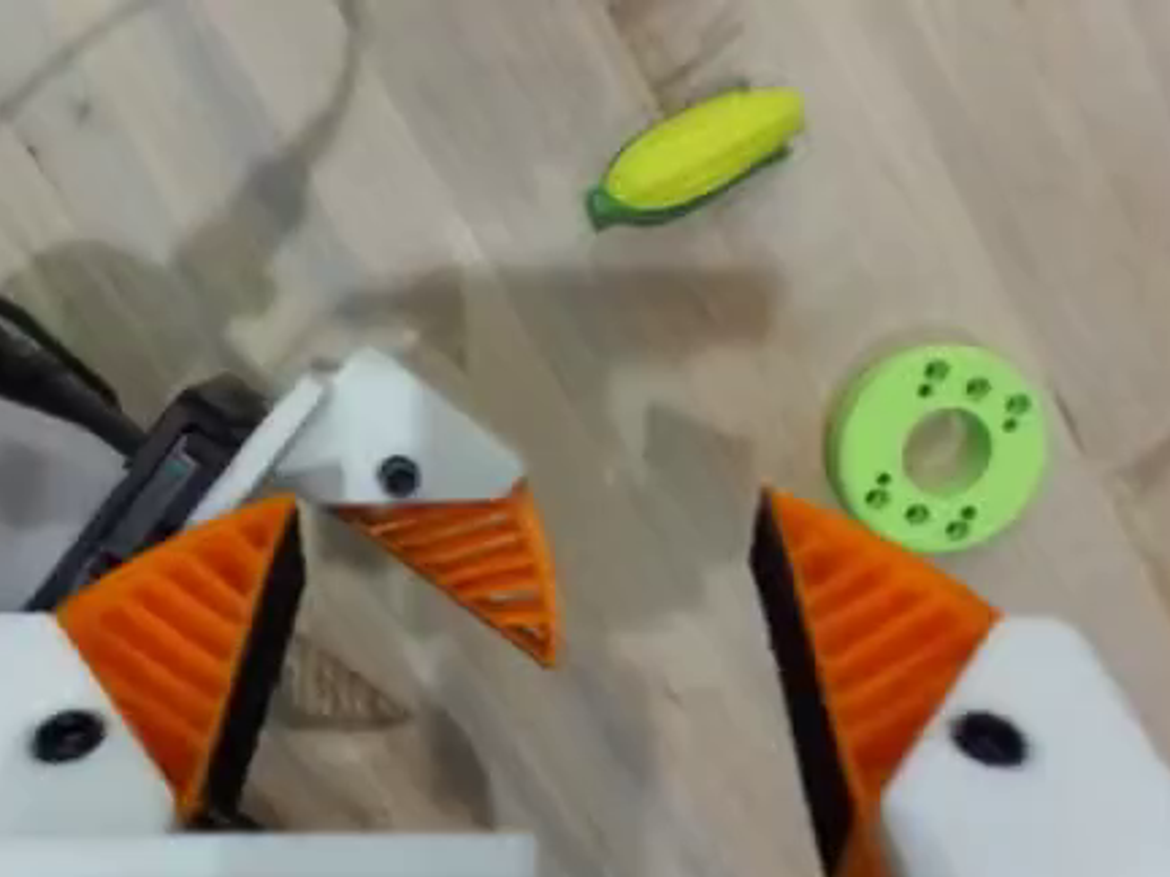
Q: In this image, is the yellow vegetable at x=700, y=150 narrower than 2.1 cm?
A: nope
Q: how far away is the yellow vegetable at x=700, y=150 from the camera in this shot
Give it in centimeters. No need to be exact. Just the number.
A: 38
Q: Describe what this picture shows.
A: Orange and white gripper fingers are over a pale wooden surface with a toy ear of corn and a green ring on it, and another gripper reaches in from the left.
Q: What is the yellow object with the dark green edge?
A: It looks like a toy ear of corn.
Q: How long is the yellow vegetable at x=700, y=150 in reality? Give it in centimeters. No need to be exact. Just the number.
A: 9
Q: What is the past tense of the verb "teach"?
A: Taught
